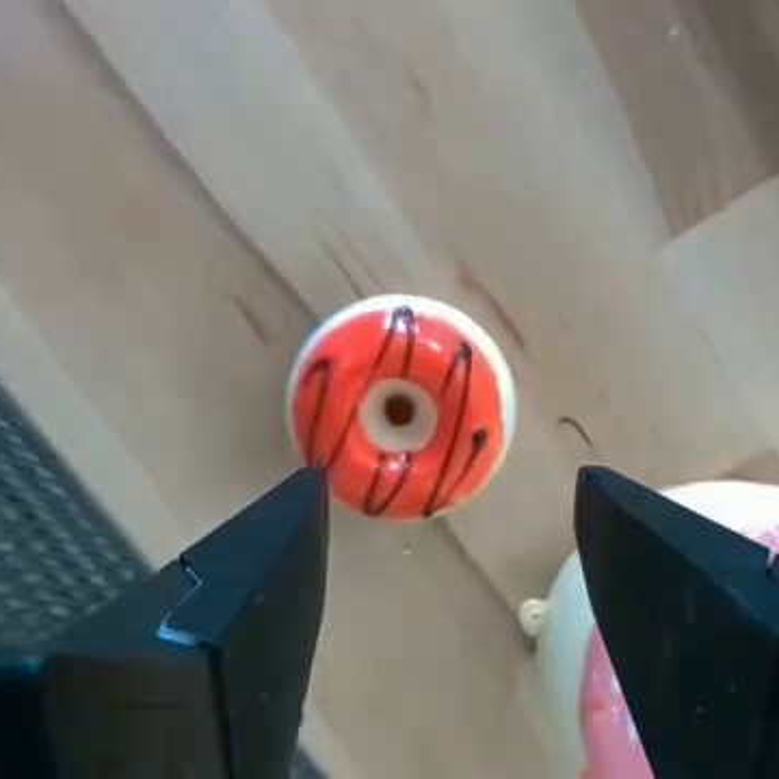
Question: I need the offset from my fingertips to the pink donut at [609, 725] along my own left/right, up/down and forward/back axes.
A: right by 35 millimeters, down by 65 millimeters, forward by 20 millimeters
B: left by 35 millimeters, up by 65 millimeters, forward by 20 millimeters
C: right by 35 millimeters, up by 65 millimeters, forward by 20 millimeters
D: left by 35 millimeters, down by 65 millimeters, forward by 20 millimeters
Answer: A

